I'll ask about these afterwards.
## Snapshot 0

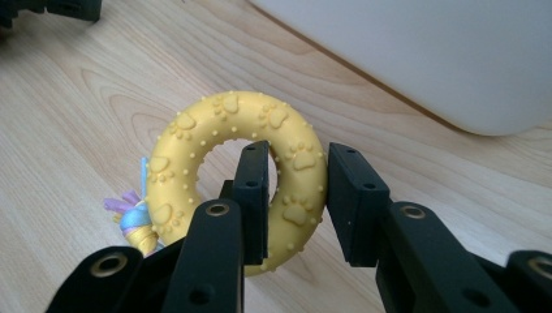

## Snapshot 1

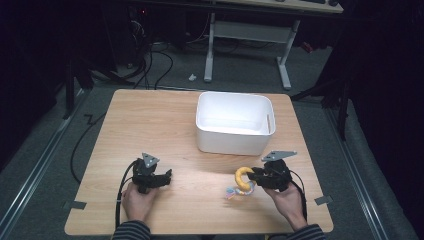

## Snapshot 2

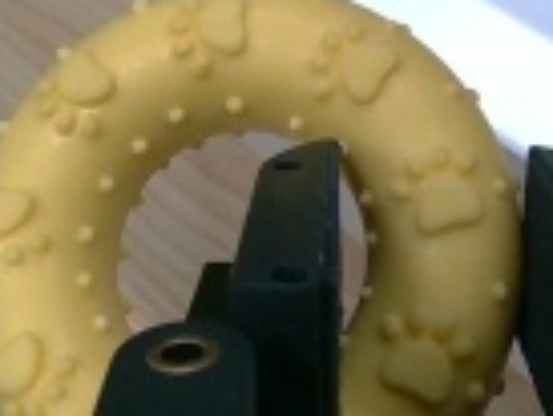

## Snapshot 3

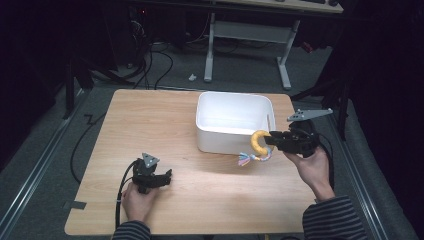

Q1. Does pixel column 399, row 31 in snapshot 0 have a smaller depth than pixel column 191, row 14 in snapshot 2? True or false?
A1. false

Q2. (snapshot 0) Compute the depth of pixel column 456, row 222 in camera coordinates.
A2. about 15.9 centimeters

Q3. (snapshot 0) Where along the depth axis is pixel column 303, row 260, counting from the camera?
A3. about 16.1 centimeters

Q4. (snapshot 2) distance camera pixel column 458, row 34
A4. about 37.4 centimeters

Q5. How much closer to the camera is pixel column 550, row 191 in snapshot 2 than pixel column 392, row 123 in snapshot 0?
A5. 9.5 centimeters

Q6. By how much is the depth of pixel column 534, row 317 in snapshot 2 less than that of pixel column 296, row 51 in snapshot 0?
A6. 12.5 centimeters

